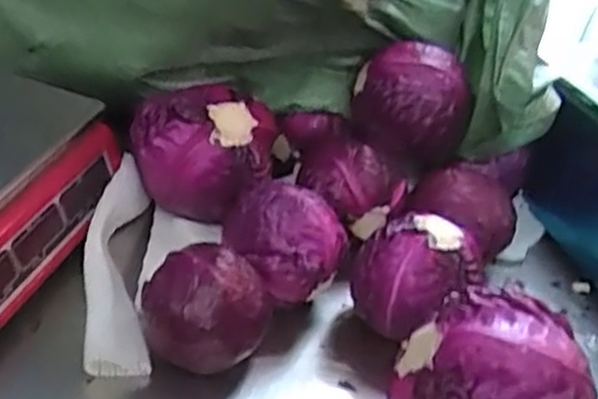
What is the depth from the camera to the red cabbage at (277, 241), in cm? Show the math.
Edges: (242, 192), (329, 284)
True span parallel to the image plane ~ 11.4 cm
Span in pixels = sqrt((329 - 242)**2 + (284 - 192)**2) = 127 px
Focal length ~ 740 px
Distance from the camera = focal length * true span / span in pixels = 740 * 11.4 / 127 = 66.4 cm
